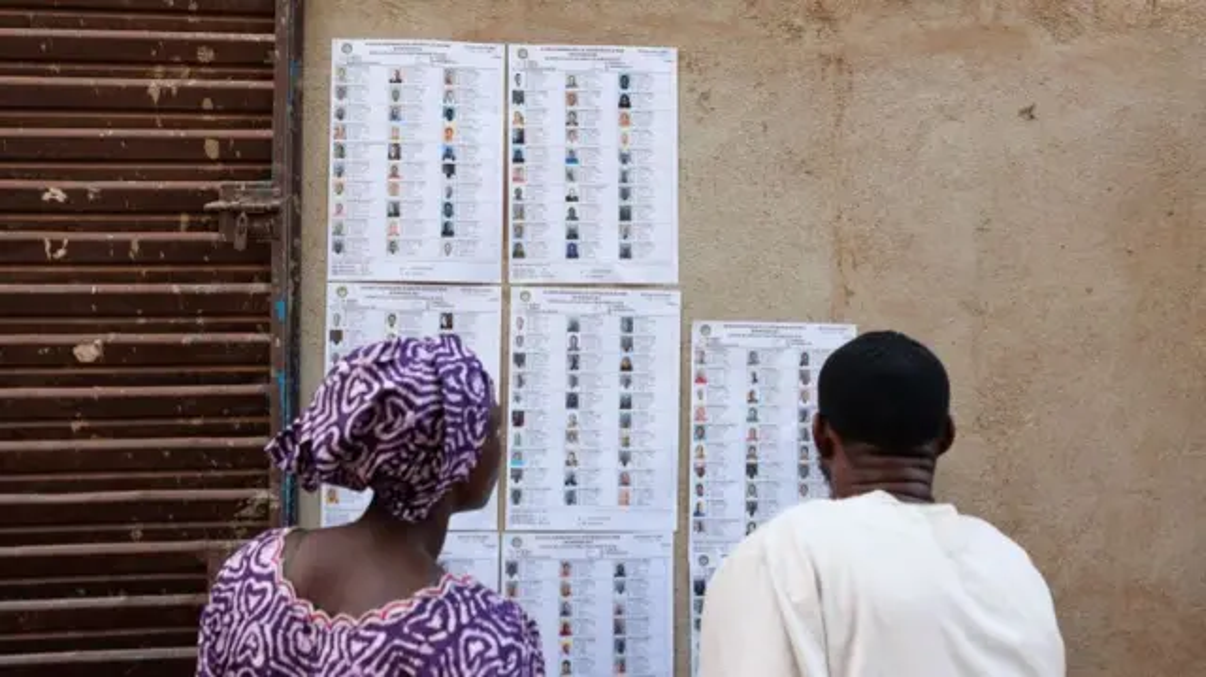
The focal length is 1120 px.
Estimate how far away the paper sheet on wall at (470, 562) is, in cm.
283.0
